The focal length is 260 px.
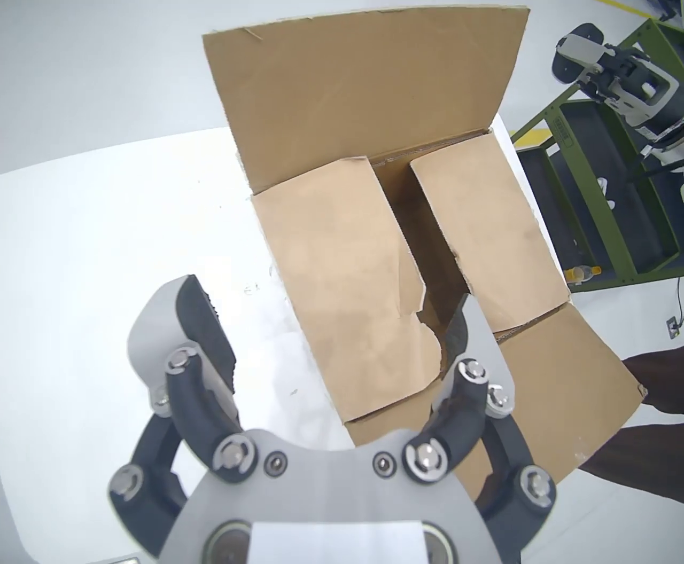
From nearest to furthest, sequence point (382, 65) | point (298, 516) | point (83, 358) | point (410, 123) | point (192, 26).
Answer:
point (298, 516) → point (382, 65) → point (410, 123) → point (83, 358) → point (192, 26)

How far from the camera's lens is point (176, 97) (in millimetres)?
1044

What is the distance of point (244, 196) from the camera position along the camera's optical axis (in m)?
0.409

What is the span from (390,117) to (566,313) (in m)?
0.290

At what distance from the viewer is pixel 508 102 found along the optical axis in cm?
145.9

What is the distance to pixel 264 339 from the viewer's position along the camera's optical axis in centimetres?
38.0

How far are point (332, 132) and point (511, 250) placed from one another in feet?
0.779

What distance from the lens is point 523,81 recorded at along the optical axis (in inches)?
60.79

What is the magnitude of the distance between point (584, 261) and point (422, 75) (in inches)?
56.95

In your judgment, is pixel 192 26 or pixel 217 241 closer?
pixel 217 241

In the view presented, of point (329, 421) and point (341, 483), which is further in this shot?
point (329, 421)

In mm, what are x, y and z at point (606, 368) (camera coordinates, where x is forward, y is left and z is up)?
(243, -285, -88)

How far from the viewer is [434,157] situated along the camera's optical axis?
28.8cm

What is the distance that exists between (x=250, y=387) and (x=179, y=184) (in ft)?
1.090

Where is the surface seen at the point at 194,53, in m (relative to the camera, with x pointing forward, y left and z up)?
(1.095, 0.635, 1.065)

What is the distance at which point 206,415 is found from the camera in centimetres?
6.5

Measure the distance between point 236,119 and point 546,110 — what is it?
1157 millimetres

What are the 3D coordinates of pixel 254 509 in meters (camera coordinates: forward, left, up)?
(0.048, 0.016, -0.045)

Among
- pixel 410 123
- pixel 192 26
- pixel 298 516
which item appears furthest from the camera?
pixel 192 26

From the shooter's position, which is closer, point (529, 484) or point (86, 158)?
point (529, 484)

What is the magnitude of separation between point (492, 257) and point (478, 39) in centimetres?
21.3

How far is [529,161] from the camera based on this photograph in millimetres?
1211

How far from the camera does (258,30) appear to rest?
16.5cm
